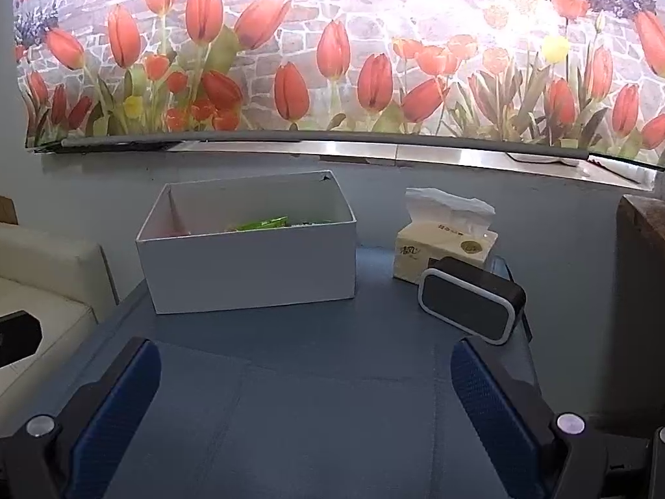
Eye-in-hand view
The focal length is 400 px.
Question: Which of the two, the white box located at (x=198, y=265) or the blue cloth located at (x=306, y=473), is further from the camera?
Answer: the white box

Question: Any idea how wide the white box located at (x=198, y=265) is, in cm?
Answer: 28.2 cm

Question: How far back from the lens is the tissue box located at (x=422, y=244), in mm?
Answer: 540 mm

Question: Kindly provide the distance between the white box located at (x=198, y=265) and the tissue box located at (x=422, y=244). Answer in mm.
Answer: 304 mm

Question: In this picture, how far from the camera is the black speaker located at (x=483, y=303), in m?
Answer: 0.444 m

